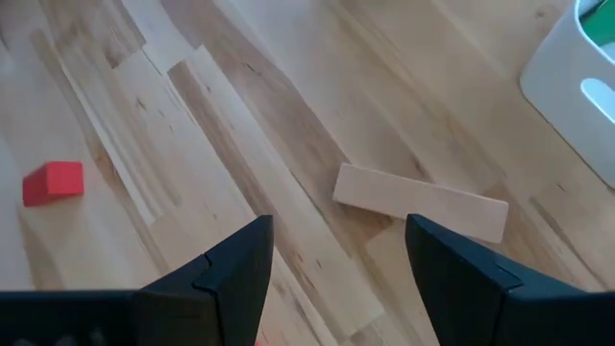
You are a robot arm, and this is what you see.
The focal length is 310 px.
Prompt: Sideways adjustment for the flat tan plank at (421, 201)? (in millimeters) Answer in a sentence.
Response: Lining my fingers up with the flat tan plank at (421, 201) takes a sideways move of 71 mm right.

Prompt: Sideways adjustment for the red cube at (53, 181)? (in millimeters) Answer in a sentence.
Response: Lining my fingers up with the red cube at (53, 181) takes a sideways move of 238 mm left.

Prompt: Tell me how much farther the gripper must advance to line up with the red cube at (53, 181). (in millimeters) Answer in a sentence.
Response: Along the gripper's pointing direction, the red cube at (53, 181) lies ahead of the fingertips by 153 mm.

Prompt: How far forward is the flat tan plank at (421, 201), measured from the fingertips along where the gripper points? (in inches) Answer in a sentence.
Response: Measured along the approach axis, the fingertips are short of the flat tan plank at (421, 201) by 4.7 in.

